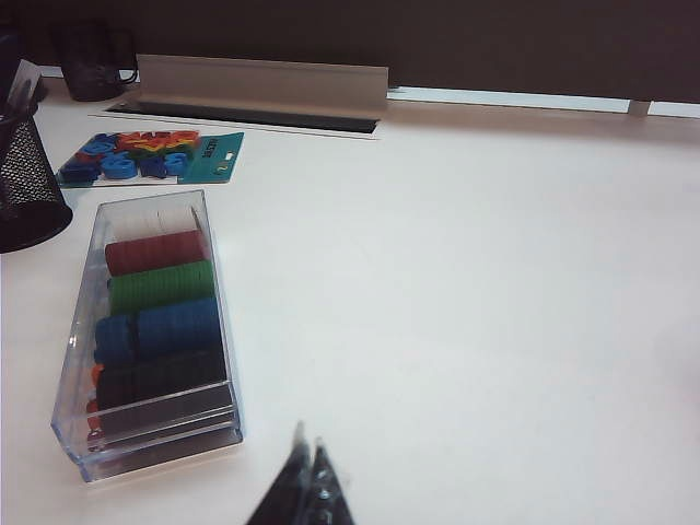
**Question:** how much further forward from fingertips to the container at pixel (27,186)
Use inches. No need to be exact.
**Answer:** 12 in

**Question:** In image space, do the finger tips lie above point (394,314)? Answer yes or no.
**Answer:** No

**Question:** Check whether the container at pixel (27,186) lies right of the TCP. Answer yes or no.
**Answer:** No

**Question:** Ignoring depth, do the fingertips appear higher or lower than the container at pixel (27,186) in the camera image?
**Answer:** Lower

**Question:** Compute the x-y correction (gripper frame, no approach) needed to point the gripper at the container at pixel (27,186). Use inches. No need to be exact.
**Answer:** Left: 10 in / down: 3 in

